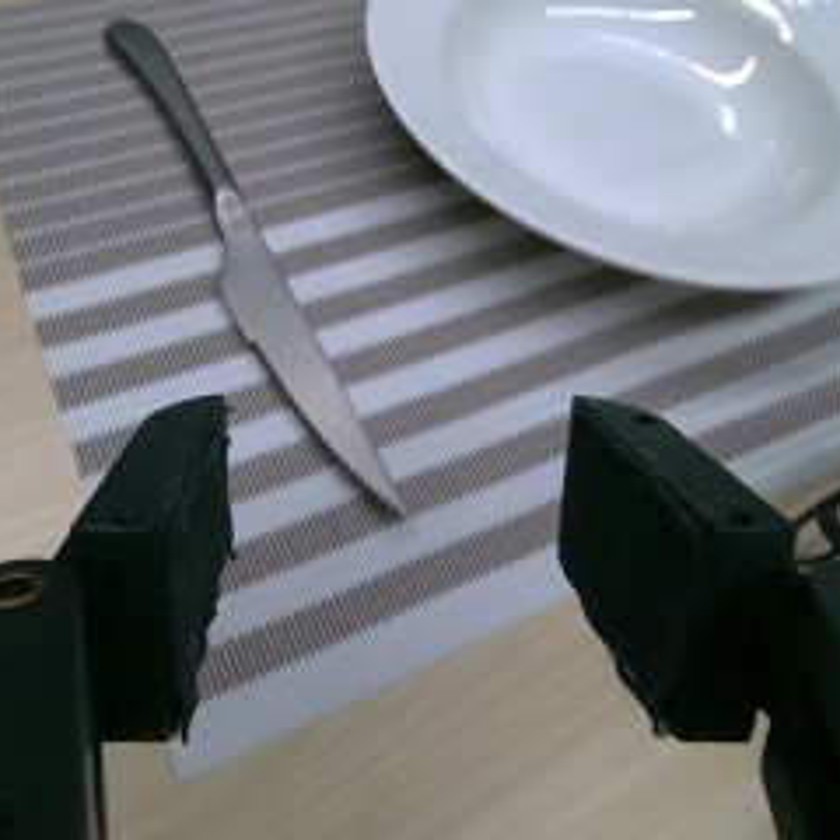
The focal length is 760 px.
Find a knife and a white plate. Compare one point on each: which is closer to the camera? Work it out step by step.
Knife: at (260, 299), depth ≈ 24.2 cm
White plate: at (663, 134), depth ≈ 29.7 cm
Comparison: 24.2 < 29.7
Closer: knife
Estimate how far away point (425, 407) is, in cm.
23.1
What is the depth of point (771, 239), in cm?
24.6
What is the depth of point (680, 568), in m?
0.074
